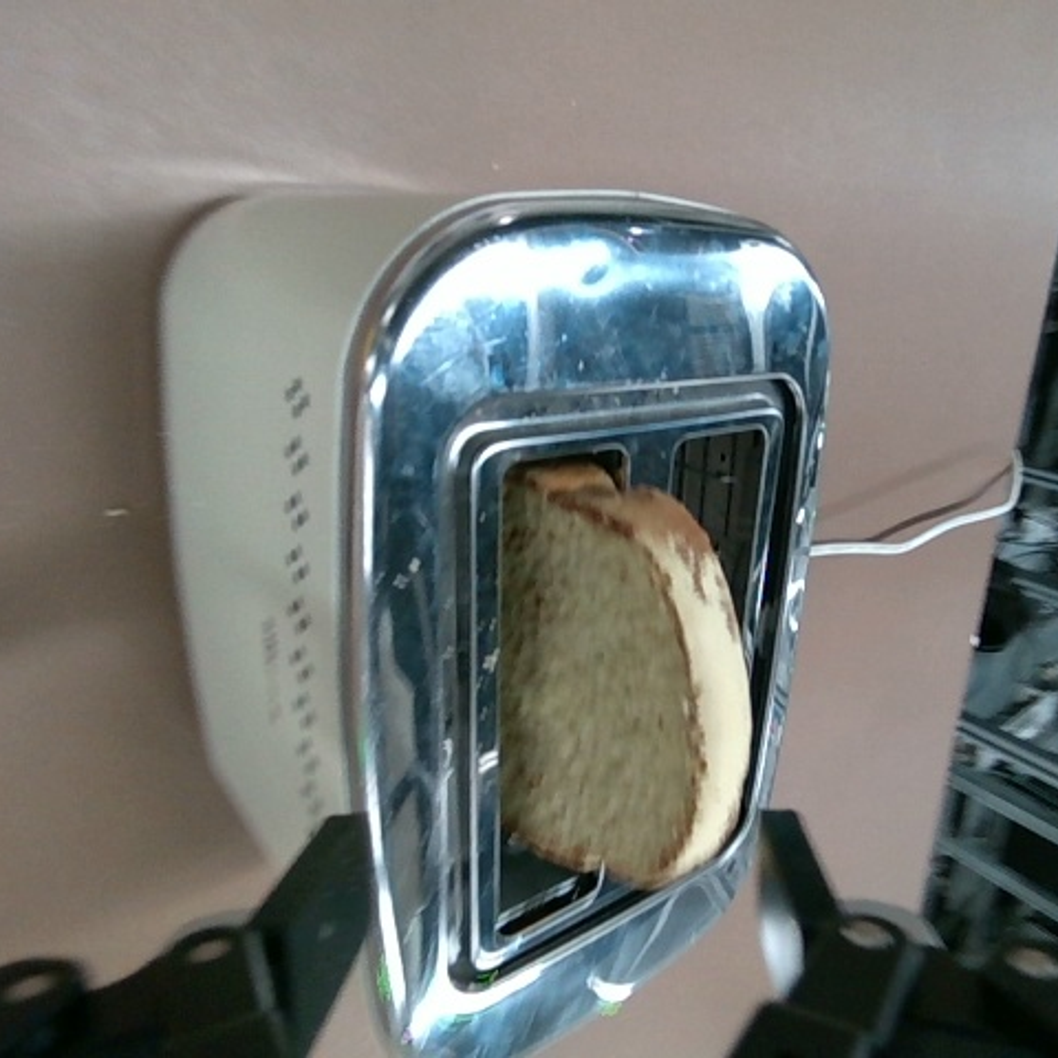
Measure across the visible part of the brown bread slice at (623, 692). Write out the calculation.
True size ≈ 10.6 cm
Edge pixels: (623, 459), (623, 882)
Apparent size = 882 - 459 = 423 px
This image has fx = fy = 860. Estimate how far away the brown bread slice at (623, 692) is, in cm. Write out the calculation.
Depth = focal length · true size / apparent size = 860 · 10.6 / 423 = 21.6 cm
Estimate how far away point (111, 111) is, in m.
0.27
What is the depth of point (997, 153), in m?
0.59
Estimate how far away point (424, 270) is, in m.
0.17
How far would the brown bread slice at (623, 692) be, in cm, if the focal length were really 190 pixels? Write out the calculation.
Depth = focal length · true size / apparent size = 190 · 10.6 / 423 = 4.8 cm
